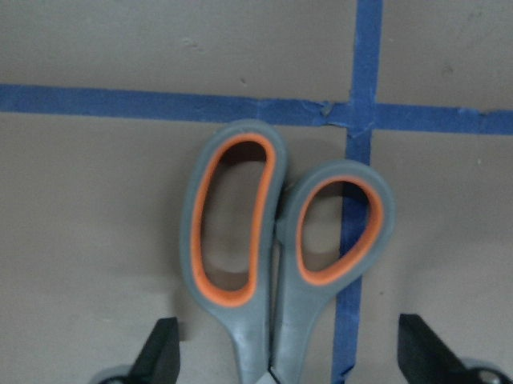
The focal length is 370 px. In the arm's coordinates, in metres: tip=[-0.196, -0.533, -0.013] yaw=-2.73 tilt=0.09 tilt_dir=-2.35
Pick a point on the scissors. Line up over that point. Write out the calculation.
Scissors: pixel (266, 362)
Going straight down, the gripper lands at: (285, 325)
Error right in the image ≈ -0.010 m
Error up in the image ≈ -0.008 m
Image right, in the arm's axes = (cos(yaw), sin(yaw)) = (cos(-2.73), sin(-2.73)) = (-0.916, -0.400)
Image up, in the arm's axes = (-sin(yaw), cos(yaw)) = (0.400, -0.916)
Move = error right × image right + error up × image up = -0.010 × (-0.916, -0.400) + (-0.008) × (0.400, -0.916) = (0.006, 0.011) m
Target = tip + move = (-0.196, -0.533) + (0.006, 0.011) = (-0.190, -0.522) m
Length of the move = √(0.006² + 0.011²) = 0.013 m
Lined up to begin with (within 0.02 m)? 0.013 < 0.02, so yes
